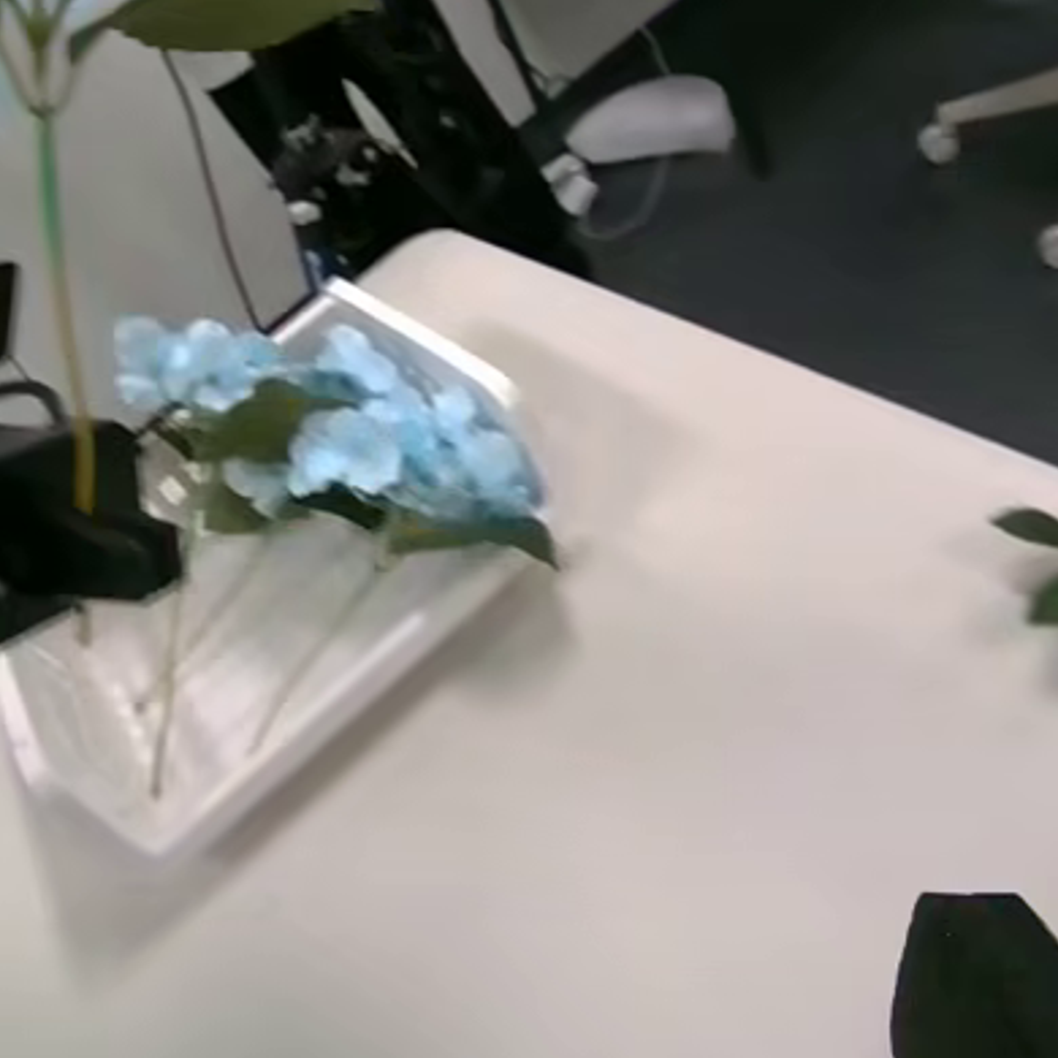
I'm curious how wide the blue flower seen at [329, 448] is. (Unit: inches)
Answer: About 1.8 in.
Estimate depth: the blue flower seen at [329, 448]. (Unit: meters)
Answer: About 0.652 m.
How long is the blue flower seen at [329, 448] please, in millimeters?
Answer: About 70 mm.
